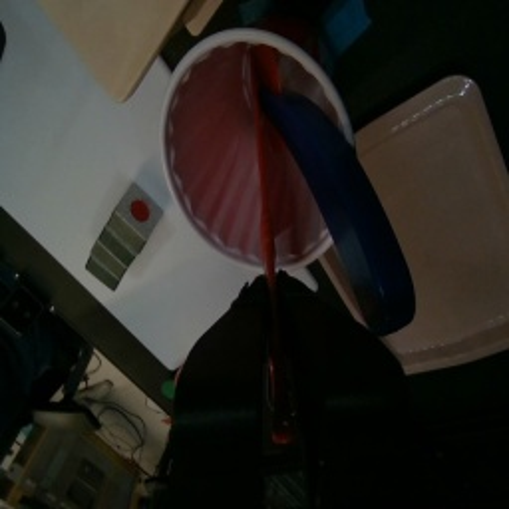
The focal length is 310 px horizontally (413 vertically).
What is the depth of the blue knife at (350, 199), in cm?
13.8
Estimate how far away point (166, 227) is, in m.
0.346
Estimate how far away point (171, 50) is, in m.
0.252
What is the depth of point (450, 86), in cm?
21.3
